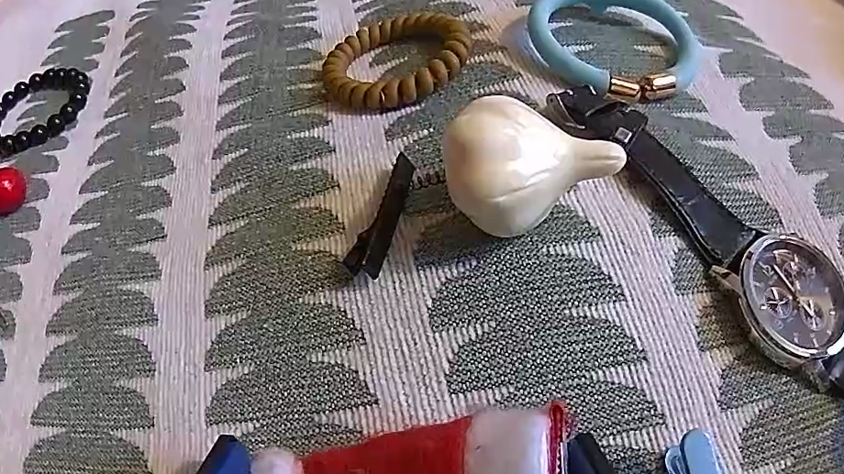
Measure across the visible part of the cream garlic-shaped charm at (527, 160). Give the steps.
Physical span ≈ 2.9 cm
Edge pixels: (485, 96), (555, 202)
Span in the image = √((555 − 485)² + (202 − 96)²) = 127 px
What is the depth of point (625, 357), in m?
0.127
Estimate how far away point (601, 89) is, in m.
0.160
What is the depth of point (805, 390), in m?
0.118
